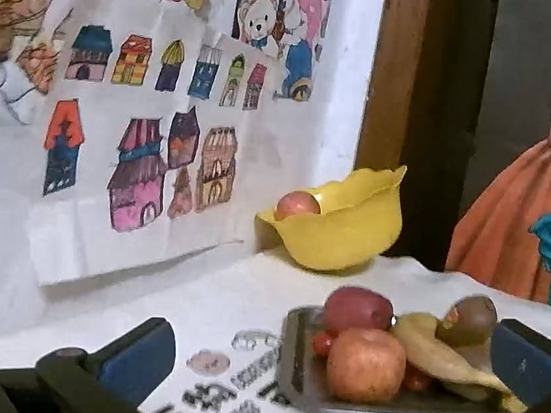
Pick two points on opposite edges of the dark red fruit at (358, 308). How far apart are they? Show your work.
True size ~ 6.6 cm
Edge pixels: (322, 311), (391, 306)
Size in pixels = sqrt((391 - 322)**2 + (311 - 306)**2) = 69 px
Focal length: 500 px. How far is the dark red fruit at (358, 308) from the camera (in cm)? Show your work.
Distance = focal length * true size / size in pixels = 500 * 6.6 / 69 = 47.8 cm
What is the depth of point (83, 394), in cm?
7.5
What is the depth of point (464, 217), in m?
1.034
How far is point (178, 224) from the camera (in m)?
0.541
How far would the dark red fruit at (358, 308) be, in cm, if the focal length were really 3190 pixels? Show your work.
Distance = focal length * true size / size in pixels = 3190 * 6.6 / 69 = 305.1 cm
